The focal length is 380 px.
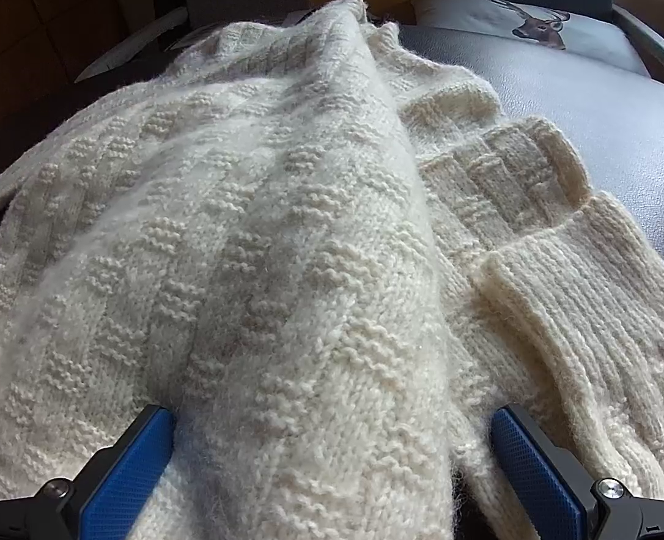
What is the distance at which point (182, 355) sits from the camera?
0.109 meters

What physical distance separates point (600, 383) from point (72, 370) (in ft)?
0.590

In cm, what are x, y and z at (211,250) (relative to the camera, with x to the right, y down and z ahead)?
(-3.8, -0.6, 11.6)

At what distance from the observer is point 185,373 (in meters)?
0.107

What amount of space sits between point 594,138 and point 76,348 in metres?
0.402

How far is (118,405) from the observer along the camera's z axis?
107 millimetres

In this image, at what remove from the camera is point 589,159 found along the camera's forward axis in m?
0.255

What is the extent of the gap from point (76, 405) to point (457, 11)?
0.960 m

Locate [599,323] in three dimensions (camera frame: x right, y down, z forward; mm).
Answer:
(90, 17, 103)

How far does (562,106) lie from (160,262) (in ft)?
1.283

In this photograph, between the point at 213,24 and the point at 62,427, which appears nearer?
the point at 62,427

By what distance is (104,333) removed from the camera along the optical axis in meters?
0.113

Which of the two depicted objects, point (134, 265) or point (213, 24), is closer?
point (134, 265)

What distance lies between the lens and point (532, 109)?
306mm

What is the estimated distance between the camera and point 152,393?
10.9 centimetres

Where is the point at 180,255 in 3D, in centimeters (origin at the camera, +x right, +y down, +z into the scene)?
(-5.0, -0.5, 11.8)

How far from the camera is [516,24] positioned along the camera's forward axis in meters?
0.647

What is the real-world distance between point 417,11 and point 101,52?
107.4 cm

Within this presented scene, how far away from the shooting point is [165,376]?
0.357 ft
